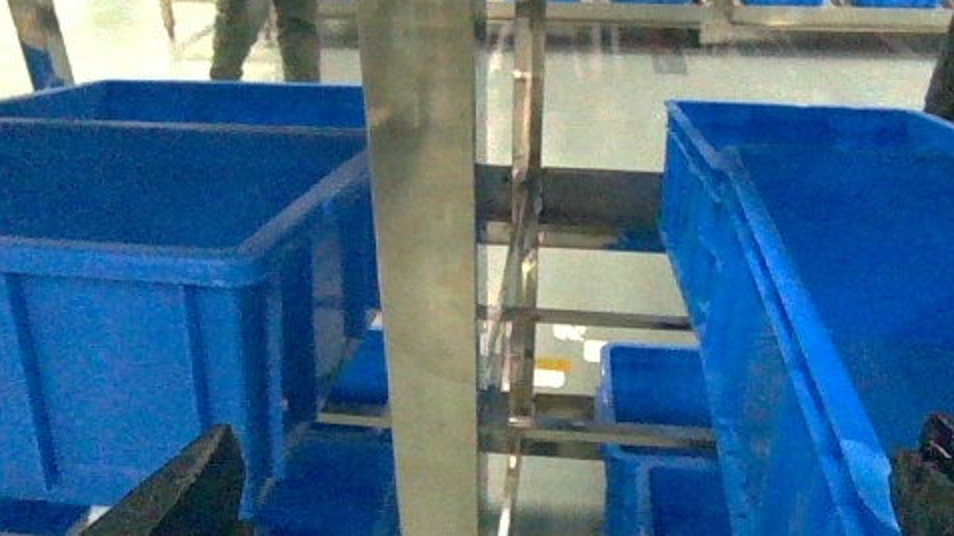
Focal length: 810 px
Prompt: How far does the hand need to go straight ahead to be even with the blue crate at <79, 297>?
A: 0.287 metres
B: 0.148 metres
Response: A

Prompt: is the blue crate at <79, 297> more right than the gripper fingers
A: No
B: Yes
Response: A

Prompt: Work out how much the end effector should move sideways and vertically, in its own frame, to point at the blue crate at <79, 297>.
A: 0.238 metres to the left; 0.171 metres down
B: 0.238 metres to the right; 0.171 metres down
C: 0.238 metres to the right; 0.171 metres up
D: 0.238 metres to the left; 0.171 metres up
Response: A

